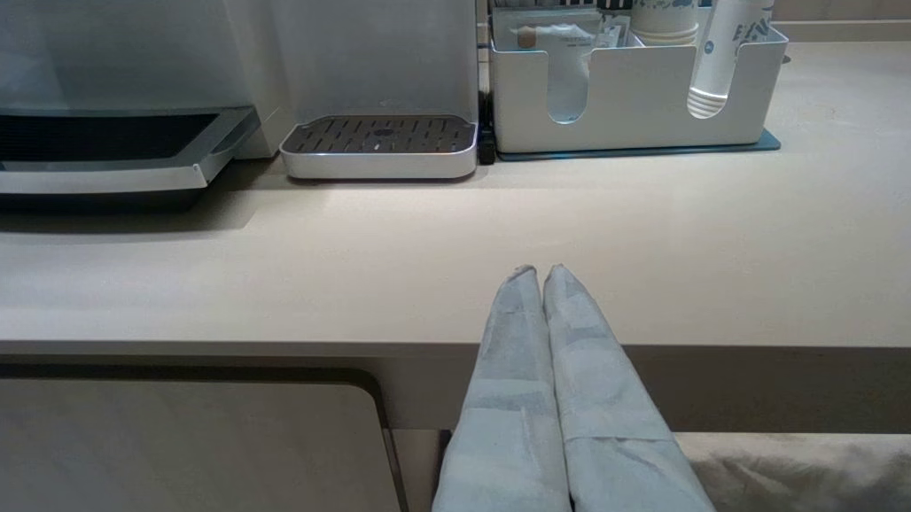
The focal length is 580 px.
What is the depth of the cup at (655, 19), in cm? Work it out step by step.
Real size: about 6.6 cm
Edge pixels: (631, 19), (696, 19)
Size in the image = 696 - 631 = 65 px
Depth = focal length * real size / size in the image = 580 * 6.6 / 65 = 58.9 cm
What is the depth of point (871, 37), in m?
0.866
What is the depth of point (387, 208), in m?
0.517
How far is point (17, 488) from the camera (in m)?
0.517
